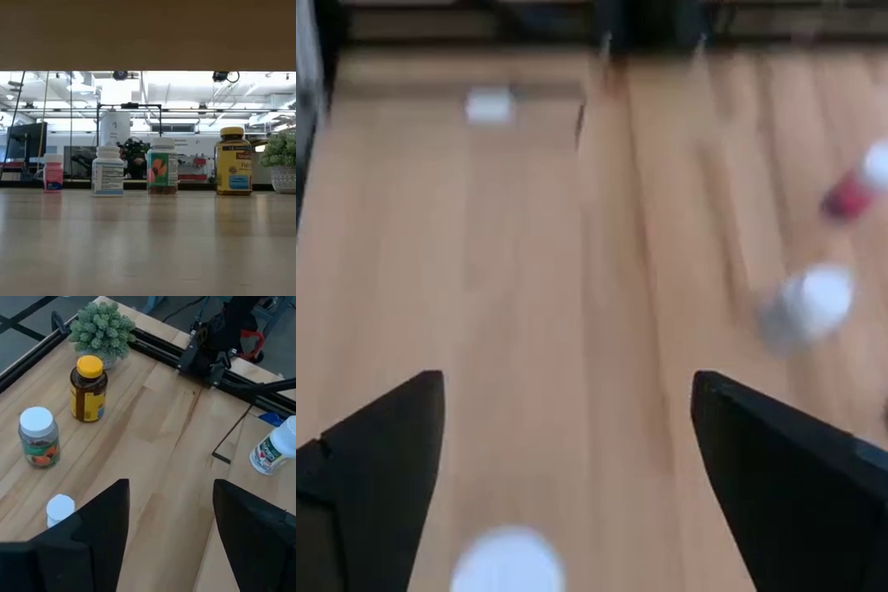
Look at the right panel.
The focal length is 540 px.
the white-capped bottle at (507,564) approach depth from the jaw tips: 7.7 cm
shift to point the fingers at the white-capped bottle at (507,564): Left by 1.8 cm / down by 13.0 cm
